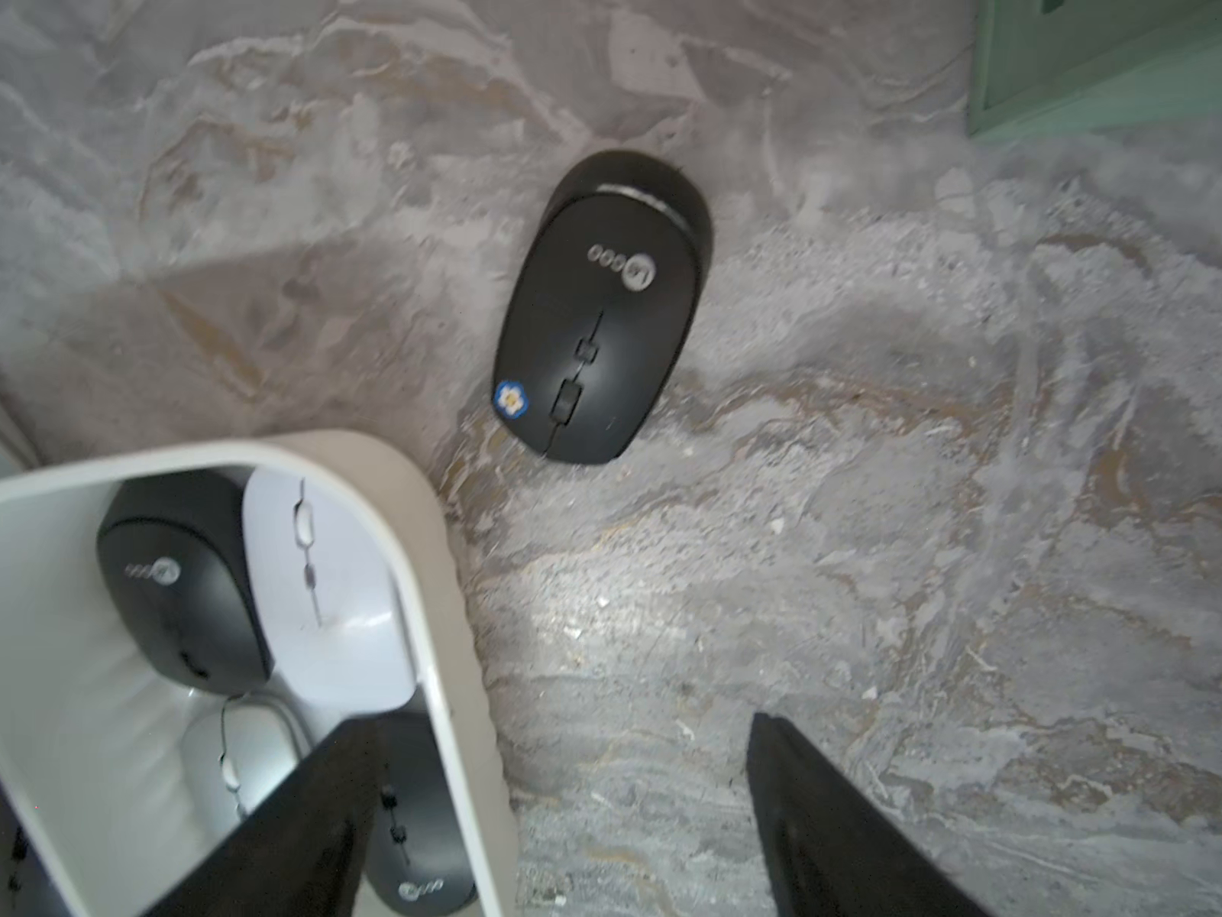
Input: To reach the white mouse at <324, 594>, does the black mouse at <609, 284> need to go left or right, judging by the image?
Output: left
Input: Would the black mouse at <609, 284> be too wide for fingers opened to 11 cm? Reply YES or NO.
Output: NO
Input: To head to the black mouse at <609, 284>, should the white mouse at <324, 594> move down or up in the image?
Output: up
